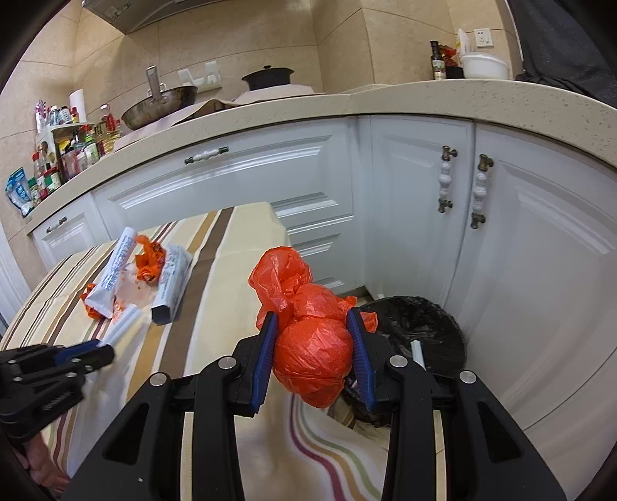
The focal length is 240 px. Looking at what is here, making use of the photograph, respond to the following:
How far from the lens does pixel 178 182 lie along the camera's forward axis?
1.755ft

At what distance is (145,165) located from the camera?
47.4cm

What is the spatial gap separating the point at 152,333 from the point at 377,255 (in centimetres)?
66.9

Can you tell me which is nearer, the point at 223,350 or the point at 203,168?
the point at 223,350

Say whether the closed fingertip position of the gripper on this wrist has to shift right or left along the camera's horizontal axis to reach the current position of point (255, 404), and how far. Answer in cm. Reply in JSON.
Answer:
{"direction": "left", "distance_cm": 1.9}

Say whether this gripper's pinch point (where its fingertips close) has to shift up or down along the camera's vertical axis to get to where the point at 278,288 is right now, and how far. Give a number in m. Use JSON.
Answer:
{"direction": "up", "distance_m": 0.021}

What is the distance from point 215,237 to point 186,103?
0.647m

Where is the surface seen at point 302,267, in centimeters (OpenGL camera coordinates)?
(-0.6, -0.5, -13.8)

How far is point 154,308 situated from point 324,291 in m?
0.177

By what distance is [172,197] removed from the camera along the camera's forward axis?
1.792 feet

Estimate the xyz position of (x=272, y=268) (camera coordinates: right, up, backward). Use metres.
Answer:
(-0.022, -0.005, -0.133)

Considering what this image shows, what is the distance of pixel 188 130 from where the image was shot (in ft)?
1.509

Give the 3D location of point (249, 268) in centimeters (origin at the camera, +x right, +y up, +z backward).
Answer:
(-7.3, -1.0, -27.1)

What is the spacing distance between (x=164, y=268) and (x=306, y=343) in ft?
0.741

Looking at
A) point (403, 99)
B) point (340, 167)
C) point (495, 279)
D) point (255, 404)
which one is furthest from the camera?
point (340, 167)

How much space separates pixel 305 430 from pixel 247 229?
0.978ft

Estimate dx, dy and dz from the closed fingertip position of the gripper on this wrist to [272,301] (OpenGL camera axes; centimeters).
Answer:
(-2.1, 1.5, 1.1)

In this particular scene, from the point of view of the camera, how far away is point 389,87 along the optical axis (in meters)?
0.364

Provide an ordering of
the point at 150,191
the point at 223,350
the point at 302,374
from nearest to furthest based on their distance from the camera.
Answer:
the point at 302,374
the point at 223,350
the point at 150,191

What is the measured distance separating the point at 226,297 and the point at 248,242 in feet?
0.375

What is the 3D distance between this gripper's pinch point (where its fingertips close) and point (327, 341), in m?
0.034

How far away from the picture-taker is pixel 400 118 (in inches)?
16.20

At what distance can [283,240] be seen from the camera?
34.0 cm

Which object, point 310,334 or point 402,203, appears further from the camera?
point 402,203

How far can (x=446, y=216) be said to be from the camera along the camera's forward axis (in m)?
0.385

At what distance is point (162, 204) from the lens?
1.791ft
